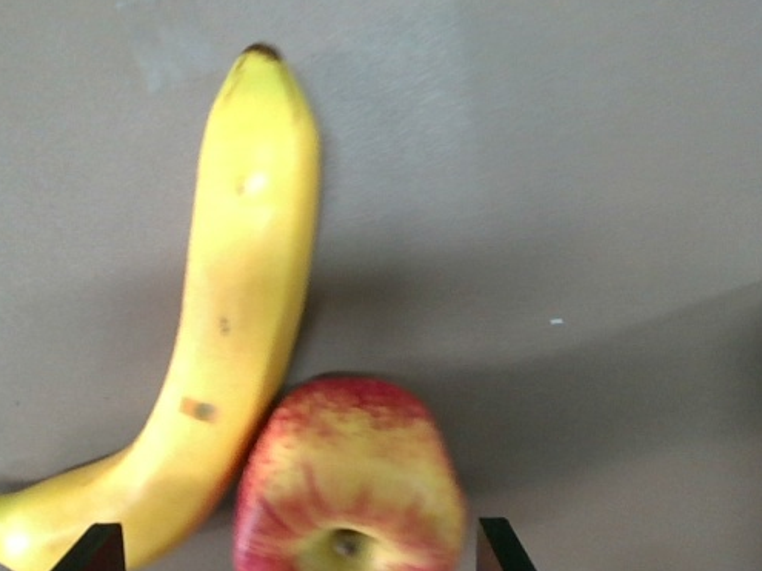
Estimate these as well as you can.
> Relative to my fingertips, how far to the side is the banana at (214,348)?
Just about 27 mm left.
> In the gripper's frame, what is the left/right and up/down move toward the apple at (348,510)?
Move 12 mm right and 11 mm up.
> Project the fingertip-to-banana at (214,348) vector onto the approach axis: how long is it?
Looks like 14 mm.
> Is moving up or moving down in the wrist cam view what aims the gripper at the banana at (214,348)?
Up, as the camera sees it.
